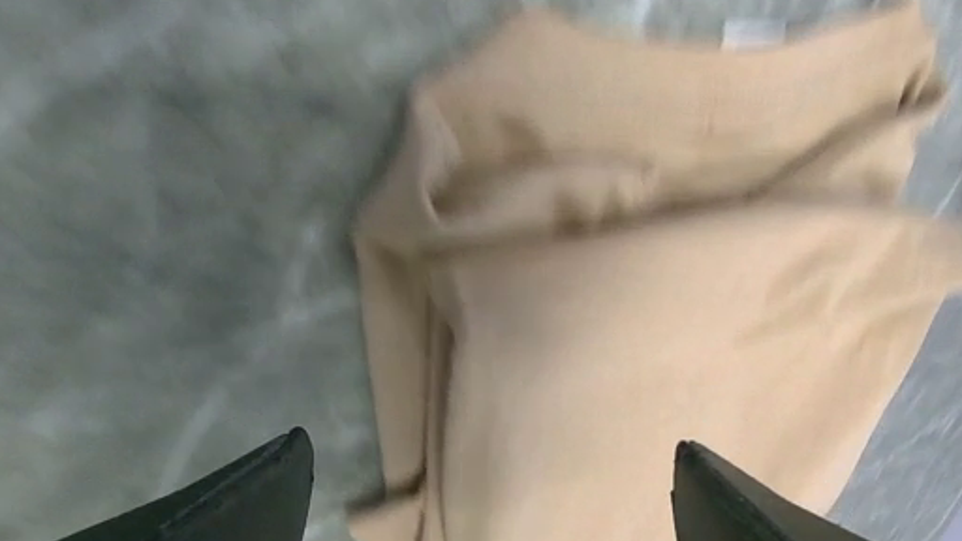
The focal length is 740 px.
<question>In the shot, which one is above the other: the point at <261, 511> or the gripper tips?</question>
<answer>the gripper tips</answer>
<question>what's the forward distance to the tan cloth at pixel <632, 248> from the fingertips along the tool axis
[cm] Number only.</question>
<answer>7.1</answer>
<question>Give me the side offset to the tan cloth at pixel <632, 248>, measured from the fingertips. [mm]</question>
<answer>35 right</answer>
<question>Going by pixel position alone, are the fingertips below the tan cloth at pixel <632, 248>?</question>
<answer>yes</answer>
